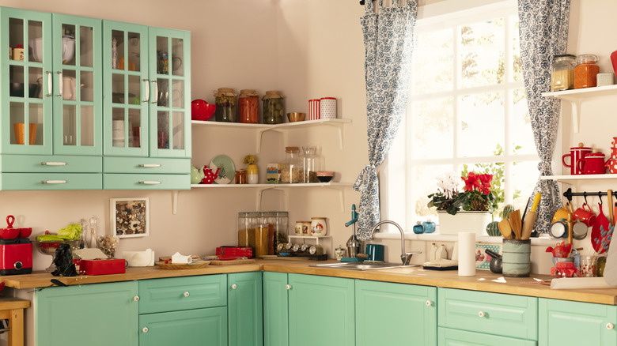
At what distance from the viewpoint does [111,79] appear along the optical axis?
4.28 meters

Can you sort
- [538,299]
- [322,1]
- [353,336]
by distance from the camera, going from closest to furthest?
1. [538,299]
2. [353,336]
3. [322,1]

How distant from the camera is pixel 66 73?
414cm

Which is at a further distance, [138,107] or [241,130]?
[241,130]

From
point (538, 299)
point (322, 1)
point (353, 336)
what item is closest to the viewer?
point (538, 299)

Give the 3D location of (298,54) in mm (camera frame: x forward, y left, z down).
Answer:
(5305, 75, -907)

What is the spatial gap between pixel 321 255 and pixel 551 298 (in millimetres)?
1989

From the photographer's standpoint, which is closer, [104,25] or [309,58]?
[104,25]

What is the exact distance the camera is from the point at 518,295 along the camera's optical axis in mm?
3227

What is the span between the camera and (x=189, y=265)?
433 centimetres

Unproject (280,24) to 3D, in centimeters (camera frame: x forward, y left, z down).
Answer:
(548, 22, -117)

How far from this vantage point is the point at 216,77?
5.14 m

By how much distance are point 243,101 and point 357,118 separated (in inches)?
35.7

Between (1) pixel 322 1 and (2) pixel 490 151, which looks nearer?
(2) pixel 490 151

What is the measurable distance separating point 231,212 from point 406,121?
58.9 inches

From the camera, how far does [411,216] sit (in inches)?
183

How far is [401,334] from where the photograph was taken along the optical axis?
372 centimetres

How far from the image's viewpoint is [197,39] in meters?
5.05

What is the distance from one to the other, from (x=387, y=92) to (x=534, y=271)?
4.81ft

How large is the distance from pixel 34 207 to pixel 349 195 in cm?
205

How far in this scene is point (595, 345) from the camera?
9.62 feet

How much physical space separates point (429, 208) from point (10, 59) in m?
2.76

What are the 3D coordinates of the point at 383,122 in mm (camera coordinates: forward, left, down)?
(4543, -488, -333)
